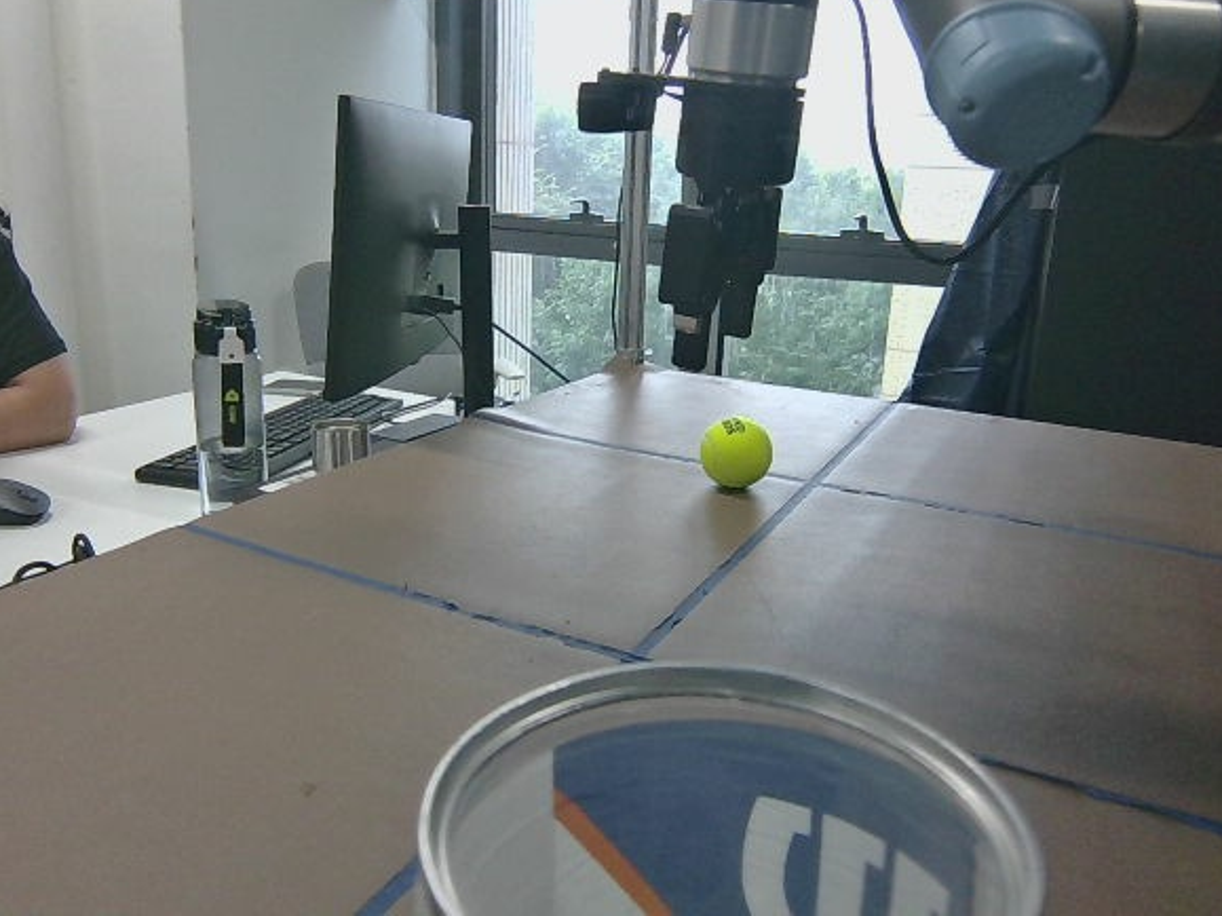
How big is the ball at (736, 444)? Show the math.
Real span ≈ 6.6 cm
Edge pixels: (736, 416), (736, 488)
Span in pixels = 488 − 416 = 72 px
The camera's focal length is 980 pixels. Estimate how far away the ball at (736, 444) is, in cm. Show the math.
Depth = focal length × real span / span in pixels = 980 × 6.6 / 72 = 89.8 cm
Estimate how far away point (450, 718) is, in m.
0.527
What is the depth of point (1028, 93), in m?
0.443
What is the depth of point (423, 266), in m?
1.234
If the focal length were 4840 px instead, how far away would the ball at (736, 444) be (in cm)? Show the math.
Depth = focal length × real span / span in pixels = 4840 × 6.6 / 72 = 443.7 cm
